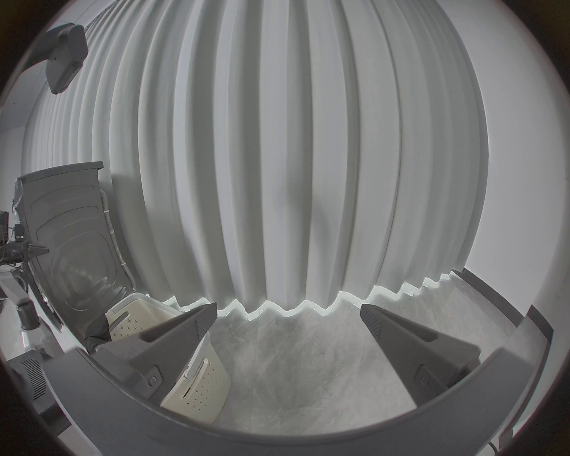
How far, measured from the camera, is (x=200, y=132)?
495 mm

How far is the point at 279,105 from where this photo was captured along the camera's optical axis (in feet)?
1.538

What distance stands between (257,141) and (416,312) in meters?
1.201

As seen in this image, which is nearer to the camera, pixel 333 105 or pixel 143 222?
pixel 333 105

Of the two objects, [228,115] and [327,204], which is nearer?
[228,115]

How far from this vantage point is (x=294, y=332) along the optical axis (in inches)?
25.77

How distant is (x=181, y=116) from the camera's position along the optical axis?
1.473 feet

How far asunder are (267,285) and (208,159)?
654 millimetres

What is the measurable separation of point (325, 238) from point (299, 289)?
0.974ft

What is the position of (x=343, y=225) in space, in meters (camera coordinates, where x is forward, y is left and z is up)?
(0.618, -0.244, 0.010)

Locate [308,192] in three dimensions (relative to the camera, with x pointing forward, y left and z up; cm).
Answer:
(62.0, -9.7, 14.6)

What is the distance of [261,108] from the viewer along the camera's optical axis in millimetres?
510

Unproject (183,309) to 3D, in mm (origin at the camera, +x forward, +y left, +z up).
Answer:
(746, 600, -482)

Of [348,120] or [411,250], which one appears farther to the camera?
[411,250]

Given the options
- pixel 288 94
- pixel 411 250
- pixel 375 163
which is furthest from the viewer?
pixel 411 250

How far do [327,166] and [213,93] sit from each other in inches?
22.02

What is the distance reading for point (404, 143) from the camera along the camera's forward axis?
0.558 meters

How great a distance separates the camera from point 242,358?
0.520m

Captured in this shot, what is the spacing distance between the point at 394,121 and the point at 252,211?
70.8 cm

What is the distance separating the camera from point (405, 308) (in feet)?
2.302

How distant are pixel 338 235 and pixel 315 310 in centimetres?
45.5

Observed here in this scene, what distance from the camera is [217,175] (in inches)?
23.20

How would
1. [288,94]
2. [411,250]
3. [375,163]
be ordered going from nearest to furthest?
[288,94]
[375,163]
[411,250]
